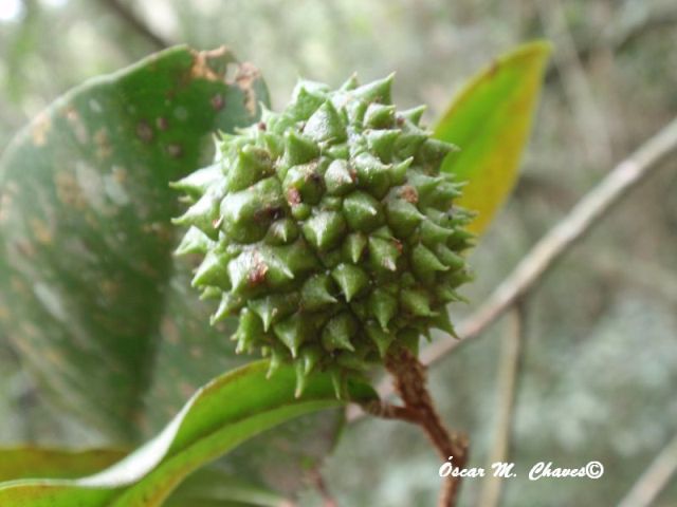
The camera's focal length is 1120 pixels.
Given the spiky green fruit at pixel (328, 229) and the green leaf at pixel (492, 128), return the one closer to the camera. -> spiky green fruit
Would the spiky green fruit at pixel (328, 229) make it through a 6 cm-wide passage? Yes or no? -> Yes.
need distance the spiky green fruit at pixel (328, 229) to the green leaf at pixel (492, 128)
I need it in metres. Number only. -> 0.072
